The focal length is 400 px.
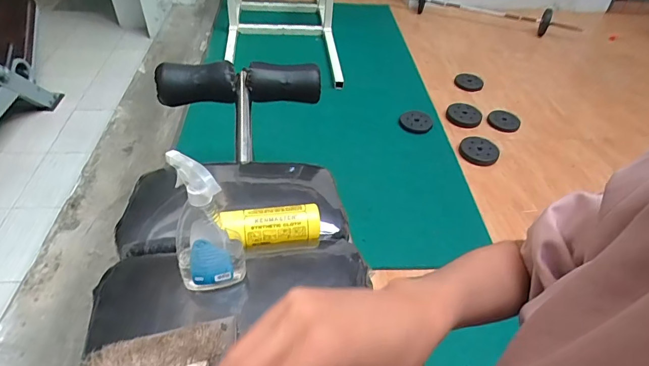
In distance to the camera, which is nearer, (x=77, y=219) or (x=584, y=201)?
(x=584, y=201)

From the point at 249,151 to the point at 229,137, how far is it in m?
0.76

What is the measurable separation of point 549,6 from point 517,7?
0.17 meters

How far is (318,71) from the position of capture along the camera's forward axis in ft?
3.94

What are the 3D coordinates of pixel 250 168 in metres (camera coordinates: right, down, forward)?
(-0.177, -0.036, 0.955)

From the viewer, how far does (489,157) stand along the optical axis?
1.81 meters

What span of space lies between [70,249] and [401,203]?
1.23 metres

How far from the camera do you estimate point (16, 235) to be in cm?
175.4

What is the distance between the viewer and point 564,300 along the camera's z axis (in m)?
0.22

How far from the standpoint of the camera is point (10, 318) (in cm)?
120.0

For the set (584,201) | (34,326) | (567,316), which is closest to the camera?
(567,316)

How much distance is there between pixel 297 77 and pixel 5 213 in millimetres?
1632

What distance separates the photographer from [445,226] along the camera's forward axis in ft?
5.33

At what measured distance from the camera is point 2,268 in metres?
1.61

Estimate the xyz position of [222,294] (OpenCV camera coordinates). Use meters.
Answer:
(-0.165, 0.181, 0.645)

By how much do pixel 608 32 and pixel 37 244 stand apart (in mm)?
3162

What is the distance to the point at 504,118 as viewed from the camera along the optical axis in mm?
1915

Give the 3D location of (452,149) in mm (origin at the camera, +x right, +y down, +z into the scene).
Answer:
(580, -152, 1806)

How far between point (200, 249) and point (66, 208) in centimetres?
121.8

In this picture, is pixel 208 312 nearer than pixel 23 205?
Yes

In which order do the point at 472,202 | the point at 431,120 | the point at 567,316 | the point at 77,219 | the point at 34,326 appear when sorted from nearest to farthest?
the point at 567,316
the point at 34,326
the point at 77,219
the point at 472,202
the point at 431,120

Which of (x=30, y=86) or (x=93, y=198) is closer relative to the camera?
(x=93, y=198)

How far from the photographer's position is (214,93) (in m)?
1.24
